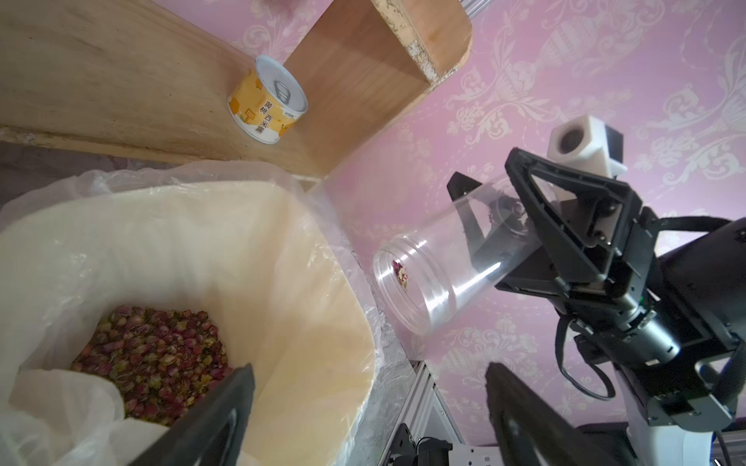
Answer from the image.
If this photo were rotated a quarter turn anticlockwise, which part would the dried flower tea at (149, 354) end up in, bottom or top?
bottom
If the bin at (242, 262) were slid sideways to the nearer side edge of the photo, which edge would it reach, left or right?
left
